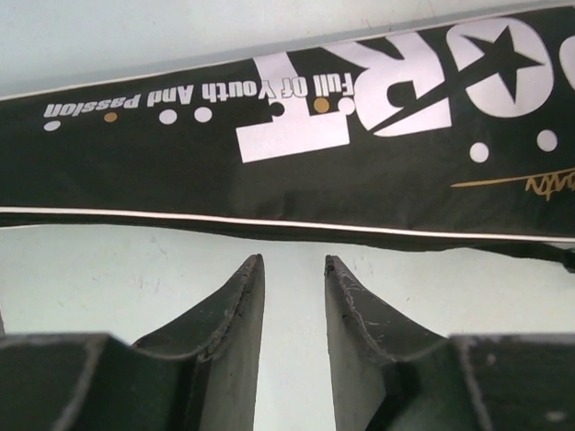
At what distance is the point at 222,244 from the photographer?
0.33 metres

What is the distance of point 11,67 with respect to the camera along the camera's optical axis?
33.9cm

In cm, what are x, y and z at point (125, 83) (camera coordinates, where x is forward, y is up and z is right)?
(32.1, 10.7, -13.1)

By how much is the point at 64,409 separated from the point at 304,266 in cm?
30.9

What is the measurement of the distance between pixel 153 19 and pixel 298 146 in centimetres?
18.6

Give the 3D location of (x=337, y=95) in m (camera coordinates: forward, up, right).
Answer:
(0.308, 0.094, 0.039)

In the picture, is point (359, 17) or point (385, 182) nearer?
point (385, 182)

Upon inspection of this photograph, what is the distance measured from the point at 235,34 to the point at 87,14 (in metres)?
0.13

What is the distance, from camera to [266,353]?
0.32m

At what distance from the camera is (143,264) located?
327 mm

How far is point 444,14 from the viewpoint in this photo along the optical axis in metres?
0.38

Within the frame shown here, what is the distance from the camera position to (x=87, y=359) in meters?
0.03

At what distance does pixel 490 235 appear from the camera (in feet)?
1.03

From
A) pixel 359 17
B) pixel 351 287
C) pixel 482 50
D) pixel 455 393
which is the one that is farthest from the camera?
pixel 359 17

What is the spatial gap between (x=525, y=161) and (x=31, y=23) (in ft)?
1.43

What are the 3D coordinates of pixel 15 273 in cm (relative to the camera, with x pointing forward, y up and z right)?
(31.8, -4.6, -21.7)

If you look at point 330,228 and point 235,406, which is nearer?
point 235,406

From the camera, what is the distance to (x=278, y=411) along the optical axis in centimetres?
31.9

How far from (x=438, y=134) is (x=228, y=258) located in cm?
19.8

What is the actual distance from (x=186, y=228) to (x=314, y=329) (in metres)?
0.13

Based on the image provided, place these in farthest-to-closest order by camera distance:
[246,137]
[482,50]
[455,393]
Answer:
[482,50], [246,137], [455,393]

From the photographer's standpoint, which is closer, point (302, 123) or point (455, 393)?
point (455, 393)

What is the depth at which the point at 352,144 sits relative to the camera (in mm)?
303
